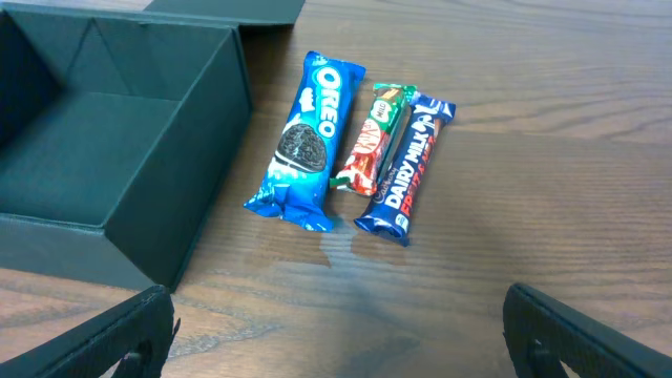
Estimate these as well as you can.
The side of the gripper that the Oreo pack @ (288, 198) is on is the left.
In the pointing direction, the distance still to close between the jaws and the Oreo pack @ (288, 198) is 119 mm.
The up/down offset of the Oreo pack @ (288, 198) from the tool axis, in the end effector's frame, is 24 mm down.
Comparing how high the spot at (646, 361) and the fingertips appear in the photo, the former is lower.
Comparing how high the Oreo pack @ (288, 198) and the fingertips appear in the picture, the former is higher.
